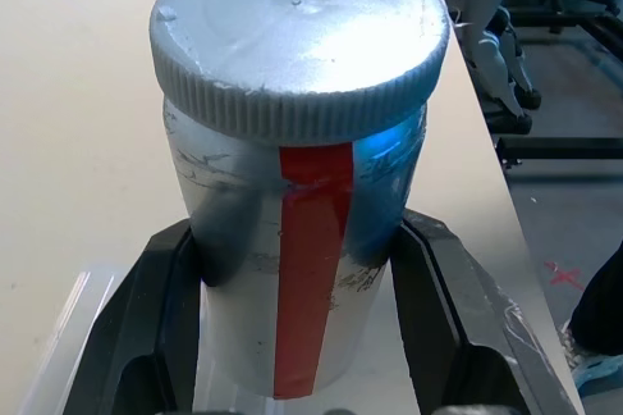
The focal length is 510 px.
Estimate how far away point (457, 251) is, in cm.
9.7
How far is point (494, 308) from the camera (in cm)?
8.4
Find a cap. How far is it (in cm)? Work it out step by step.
Pixel: (287, 46)
Opposite edges: (152, 46), (445, 46)
Size in pixels = 445 - 152 = 293 px
True size ≈ 4.8 cm
Distance from the camera = focal length · true size / size in pixels = 510 · 4.8 / 293 = 8.4 cm
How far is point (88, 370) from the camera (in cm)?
8.0
